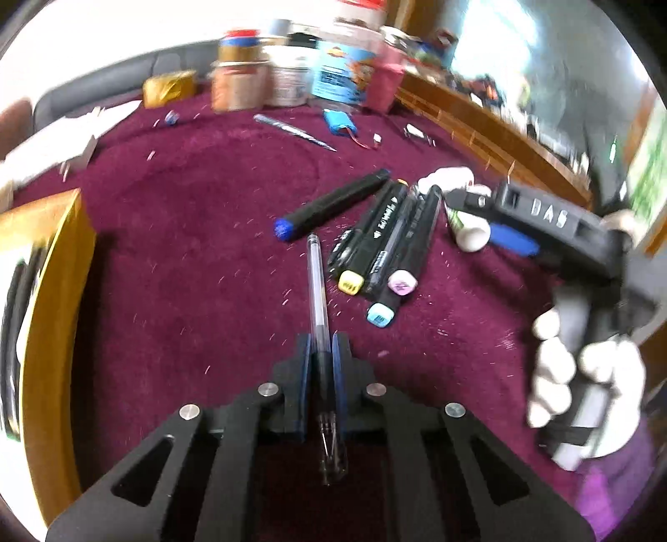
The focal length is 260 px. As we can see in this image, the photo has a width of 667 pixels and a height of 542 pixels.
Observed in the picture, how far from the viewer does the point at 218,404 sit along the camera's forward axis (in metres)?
0.099

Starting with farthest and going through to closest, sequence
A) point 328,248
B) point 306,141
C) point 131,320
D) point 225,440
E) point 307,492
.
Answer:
point 306,141 → point 328,248 → point 131,320 → point 307,492 → point 225,440

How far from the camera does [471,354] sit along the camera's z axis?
0.140 metres

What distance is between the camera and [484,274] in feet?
0.621

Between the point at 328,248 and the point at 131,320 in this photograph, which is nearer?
the point at 131,320

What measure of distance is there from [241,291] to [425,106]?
1200mm

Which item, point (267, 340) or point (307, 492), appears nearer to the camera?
point (307, 492)

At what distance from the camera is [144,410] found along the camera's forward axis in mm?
87

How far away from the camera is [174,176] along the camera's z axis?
19.3cm

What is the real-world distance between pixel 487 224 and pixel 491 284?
51 mm

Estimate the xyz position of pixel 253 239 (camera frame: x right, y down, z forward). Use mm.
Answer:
(-44, -23, 164)

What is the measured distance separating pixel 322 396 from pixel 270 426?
0.044 metres

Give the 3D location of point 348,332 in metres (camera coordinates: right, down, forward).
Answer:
(0.015, 0.031, 0.136)

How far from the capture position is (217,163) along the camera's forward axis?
21.4cm

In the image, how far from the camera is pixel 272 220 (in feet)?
0.584

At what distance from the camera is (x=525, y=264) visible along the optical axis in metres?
0.217

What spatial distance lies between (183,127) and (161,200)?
0.167 meters

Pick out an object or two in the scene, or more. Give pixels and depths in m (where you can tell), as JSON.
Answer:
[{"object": "clear pen", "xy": [315, 284]}, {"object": "maroon cloth", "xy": [188, 259], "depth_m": 0.144}]
